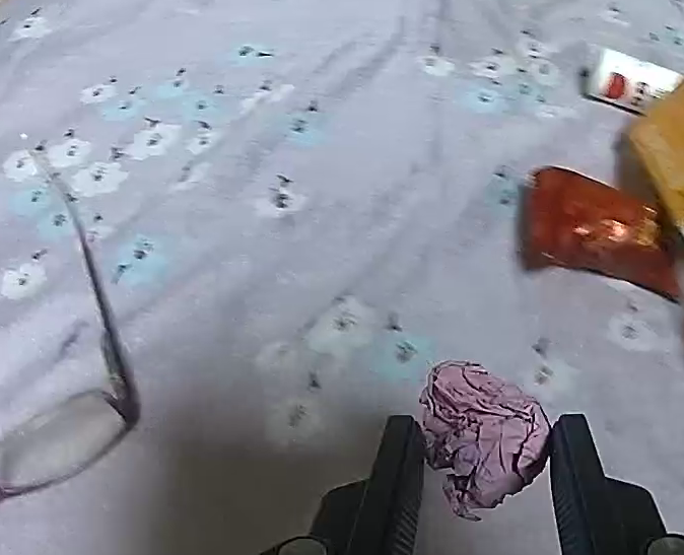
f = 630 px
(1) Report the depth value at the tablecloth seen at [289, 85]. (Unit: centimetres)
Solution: 31.4 centimetres
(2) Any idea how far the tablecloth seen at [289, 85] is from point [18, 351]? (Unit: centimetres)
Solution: 18.6 centimetres
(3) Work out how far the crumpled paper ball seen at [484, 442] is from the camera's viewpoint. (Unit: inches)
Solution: 4.6 inches
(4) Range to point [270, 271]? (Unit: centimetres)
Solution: 24.8 centimetres
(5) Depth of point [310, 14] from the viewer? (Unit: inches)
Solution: 14.1 inches
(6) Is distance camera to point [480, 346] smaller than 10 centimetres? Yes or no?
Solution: no
